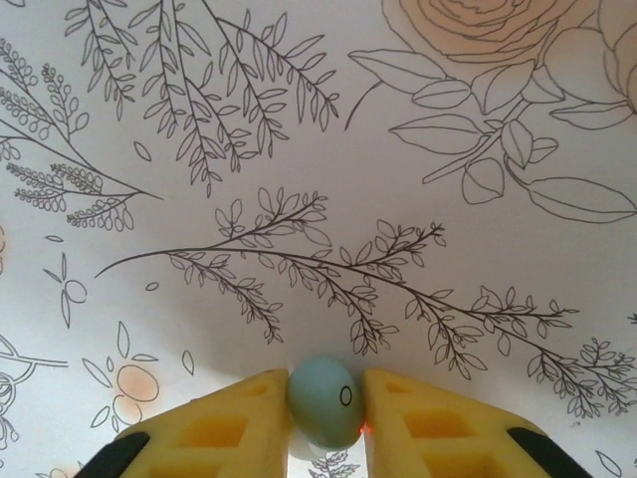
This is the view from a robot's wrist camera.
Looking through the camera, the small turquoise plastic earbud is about 3 in away.
